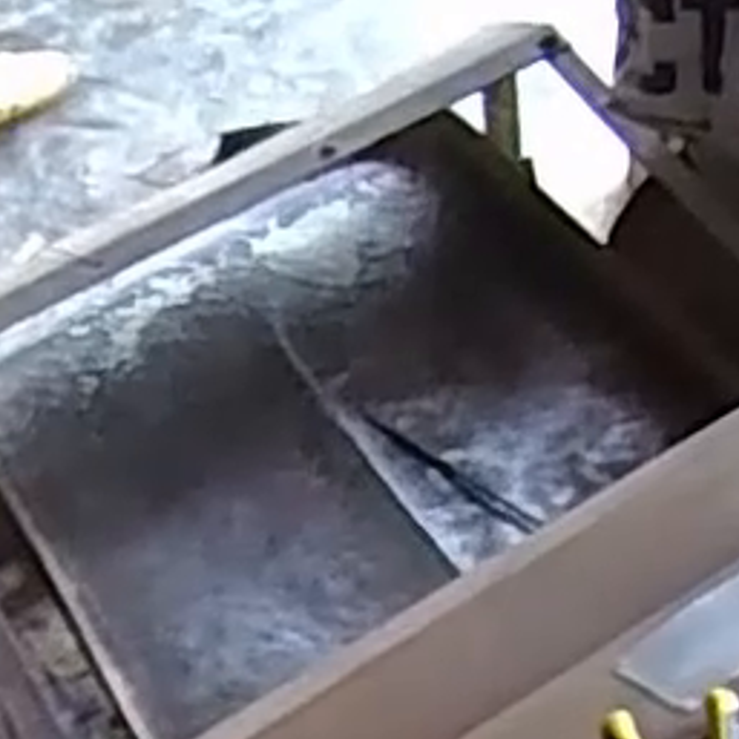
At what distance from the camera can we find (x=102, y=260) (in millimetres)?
1289

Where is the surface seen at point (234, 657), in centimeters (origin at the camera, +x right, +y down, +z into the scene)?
(-9.0, 19.5, 121.3)

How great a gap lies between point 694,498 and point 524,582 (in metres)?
0.101

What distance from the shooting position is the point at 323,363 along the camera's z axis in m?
1.370

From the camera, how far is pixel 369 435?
1.305 metres

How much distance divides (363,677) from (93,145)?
1.155 meters

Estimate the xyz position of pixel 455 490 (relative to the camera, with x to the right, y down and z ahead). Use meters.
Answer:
(0.062, 0.086, 1.258)

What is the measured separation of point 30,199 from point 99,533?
66.5 centimetres

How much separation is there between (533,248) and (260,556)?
344 millimetres

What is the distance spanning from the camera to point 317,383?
4.403 feet

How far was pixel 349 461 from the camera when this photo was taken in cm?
129.5

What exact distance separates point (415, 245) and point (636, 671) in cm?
75.7

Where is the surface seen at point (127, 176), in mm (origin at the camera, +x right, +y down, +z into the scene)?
(-254, -205, 1911)

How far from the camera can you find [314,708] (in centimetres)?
88.4

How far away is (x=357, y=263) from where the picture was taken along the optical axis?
4.728 ft

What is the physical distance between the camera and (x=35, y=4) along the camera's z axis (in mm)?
2090

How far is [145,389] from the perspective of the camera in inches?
54.73

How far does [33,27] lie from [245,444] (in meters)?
0.893
